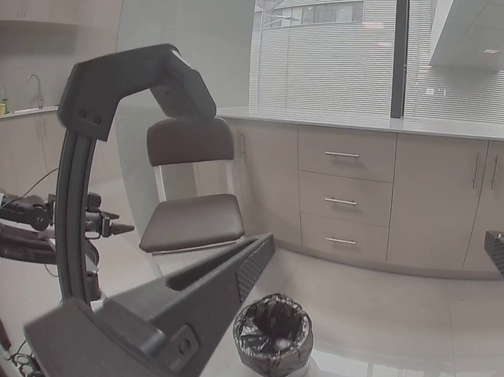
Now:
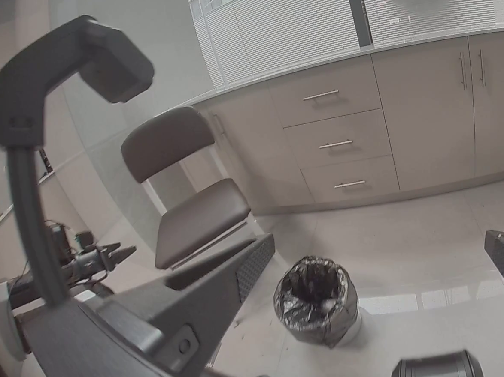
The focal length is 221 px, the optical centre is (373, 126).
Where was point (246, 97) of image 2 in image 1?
[275, 131]
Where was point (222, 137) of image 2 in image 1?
[241, 156]
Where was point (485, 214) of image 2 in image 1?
[461, 308]
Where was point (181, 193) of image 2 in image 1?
[184, 190]
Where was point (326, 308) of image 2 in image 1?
[279, 346]
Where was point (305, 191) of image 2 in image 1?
[298, 232]
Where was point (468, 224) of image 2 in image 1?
[441, 313]
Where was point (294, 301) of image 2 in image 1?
[253, 329]
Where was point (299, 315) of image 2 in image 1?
[253, 343]
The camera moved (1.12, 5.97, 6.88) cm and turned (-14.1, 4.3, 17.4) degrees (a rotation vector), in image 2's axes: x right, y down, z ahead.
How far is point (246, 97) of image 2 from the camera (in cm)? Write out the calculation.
In image 1: (275, 131)
Lens distortion: too large to triangulate
Depth ≈ 89.4 cm
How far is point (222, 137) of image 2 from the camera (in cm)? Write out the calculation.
In image 1: (241, 156)
Lens distortion: too large to triangulate
Depth ≈ 97.9 cm
